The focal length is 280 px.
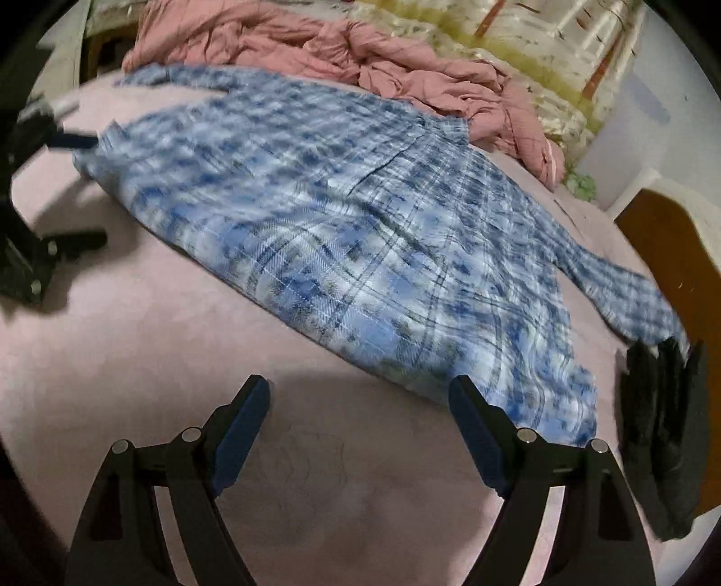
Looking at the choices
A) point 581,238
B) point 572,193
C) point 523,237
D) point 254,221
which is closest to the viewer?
point 254,221

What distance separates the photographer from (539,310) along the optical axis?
0.239 m

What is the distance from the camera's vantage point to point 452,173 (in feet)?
1.280

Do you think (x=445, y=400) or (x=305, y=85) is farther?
(x=305, y=85)

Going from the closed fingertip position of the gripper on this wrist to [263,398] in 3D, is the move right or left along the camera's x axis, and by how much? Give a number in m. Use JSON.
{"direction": "left", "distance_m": 0.040}

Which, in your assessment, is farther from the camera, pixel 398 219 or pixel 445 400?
pixel 398 219

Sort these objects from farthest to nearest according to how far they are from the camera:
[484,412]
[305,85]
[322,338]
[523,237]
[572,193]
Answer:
[572,193]
[305,85]
[523,237]
[322,338]
[484,412]

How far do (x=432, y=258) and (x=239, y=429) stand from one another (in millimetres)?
179

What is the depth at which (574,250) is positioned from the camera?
1.293 ft

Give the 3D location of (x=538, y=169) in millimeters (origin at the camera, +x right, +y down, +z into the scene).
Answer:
(565, -420, 665)

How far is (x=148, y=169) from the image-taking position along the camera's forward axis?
0.166 m

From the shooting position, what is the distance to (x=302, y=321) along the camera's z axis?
14.1 centimetres

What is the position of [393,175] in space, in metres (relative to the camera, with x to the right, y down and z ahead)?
(0.040, -0.150, 0.300)

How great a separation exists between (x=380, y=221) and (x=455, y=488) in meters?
0.205

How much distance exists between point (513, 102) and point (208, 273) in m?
0.978

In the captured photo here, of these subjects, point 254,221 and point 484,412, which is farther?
point 254,221

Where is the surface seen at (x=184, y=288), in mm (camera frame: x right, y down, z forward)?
(-99, -8, 135)

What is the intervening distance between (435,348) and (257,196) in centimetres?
17.3

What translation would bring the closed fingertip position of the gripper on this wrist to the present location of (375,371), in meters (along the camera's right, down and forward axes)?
(0.007, 0.000, 0.014)

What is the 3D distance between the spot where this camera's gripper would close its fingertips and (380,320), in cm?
3.6

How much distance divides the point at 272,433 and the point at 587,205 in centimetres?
89.7

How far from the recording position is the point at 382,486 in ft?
0.368

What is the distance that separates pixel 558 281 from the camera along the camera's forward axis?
30.8cm

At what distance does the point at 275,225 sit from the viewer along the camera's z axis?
0.177m

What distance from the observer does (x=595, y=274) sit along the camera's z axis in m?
0.374

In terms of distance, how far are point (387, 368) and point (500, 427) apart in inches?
2.94

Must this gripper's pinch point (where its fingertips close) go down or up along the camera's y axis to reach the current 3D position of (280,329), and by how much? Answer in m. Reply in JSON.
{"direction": "up", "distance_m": 0.023}
